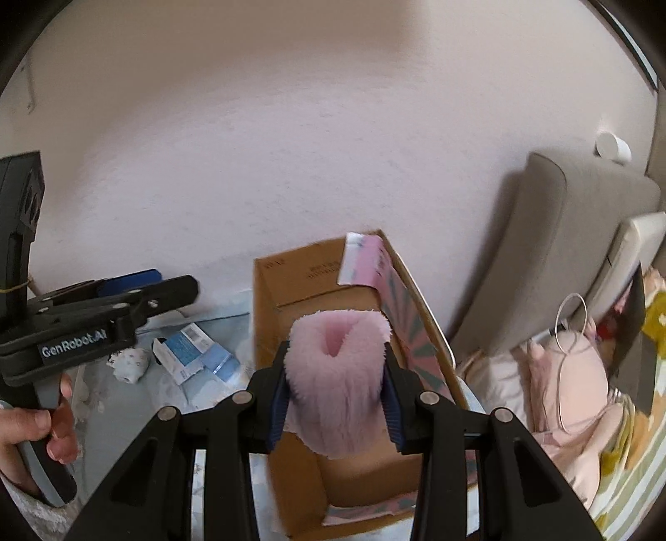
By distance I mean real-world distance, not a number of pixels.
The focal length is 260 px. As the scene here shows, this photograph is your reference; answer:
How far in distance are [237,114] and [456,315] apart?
1.968 feet

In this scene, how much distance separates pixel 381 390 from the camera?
0.313ft

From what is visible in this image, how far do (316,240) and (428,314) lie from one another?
0.179 meters

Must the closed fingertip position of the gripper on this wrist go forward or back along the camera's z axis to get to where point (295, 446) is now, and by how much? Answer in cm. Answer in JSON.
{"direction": "forward", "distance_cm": 8.4}

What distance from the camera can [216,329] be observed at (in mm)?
373

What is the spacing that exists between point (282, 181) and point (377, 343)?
231 mm

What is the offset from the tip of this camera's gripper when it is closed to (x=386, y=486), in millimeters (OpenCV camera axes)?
(54, 186, 74)

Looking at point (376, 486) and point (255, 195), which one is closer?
point (376, 486)

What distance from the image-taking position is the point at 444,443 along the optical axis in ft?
0.176

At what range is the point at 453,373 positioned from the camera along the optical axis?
0.193 metres

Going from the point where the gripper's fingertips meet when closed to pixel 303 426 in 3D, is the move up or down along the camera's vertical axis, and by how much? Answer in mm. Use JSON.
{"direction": "down", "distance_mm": 24}

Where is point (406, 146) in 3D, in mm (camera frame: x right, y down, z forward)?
(84, -159, 269)

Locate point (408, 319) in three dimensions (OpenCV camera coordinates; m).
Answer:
(0.082, 0.046, 0.278)

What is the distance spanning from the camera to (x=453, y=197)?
336mm

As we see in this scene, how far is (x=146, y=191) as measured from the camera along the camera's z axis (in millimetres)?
230

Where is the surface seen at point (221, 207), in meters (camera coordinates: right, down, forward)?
(-0.136, -0.085, 0.275)

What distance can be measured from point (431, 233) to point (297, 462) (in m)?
0.358

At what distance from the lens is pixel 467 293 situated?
52.0 centimetres

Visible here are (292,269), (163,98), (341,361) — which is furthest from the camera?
(292,269)

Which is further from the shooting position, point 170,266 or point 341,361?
point 170,266

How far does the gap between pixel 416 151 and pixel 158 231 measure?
342 mm

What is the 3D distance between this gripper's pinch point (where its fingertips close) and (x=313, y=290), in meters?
0.244

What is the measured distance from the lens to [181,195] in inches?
9.79

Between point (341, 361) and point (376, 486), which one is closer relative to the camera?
point (341, 361)

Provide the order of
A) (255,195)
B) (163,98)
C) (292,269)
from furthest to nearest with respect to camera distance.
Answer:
(292,269) > (255,195) > (163,98)

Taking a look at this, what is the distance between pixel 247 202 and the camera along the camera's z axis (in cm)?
27.9

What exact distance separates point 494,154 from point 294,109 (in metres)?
0.286
